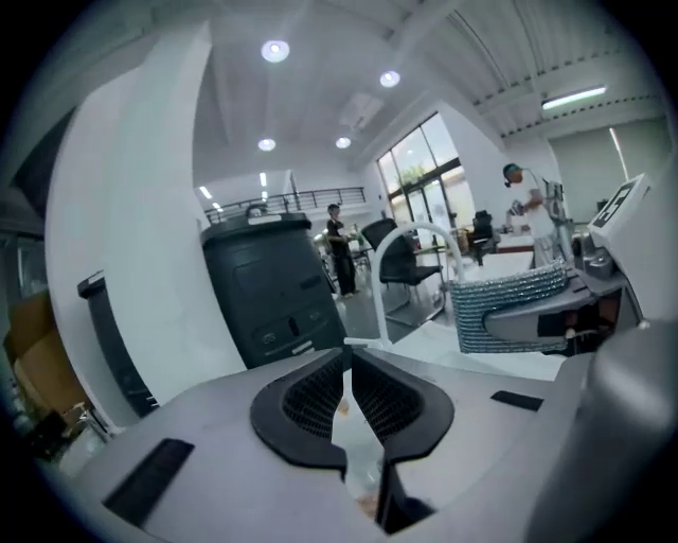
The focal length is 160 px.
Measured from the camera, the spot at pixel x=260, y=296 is 60 centimetres away.
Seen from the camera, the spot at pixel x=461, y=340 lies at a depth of 16 centimetres.
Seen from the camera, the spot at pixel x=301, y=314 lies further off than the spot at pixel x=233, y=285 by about 15 centimetres.
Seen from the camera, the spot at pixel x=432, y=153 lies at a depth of 396 centimetres.
